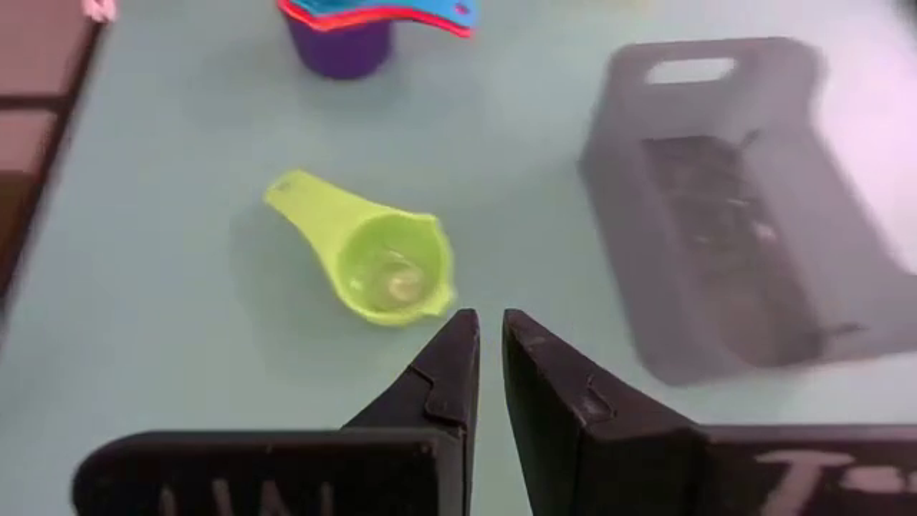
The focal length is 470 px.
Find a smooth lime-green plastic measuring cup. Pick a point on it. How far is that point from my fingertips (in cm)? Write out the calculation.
Where the fingertips would meet: at (501, 334), depth ~ 10.9 cm
Smooth lime-green plastic measuring cup: at (380, 244), depth ~ 29.3 cm
Ahead = object depth - fingertip depth = 29.3 - 10.9 = 18.4 cm
Right of the fingertips ~ -5.8 cm
Down from the fingertips ~ -2.5 cm
Total distance = sqrt(ahead**2 + right**2 + down**2) = sqrt(18.4**2 + (-5.8)**2 + (-2.5)**2) = 19.5 cm
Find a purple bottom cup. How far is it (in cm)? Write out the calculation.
Position in the image: (346, 52)
Edges: (295, 46), (390, 52)
Apparent size = sqrt((390 - 295)**2 + (52 - 46)**2) = 95 px
Physical size ~ 7.0 cm
Distance from the camera = focal length * physical size / apparent size = 470 * 7.0 / 95 = 34.6 cm
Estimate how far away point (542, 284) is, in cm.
30.3
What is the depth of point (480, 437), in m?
0.260
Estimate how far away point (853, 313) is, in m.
0.266
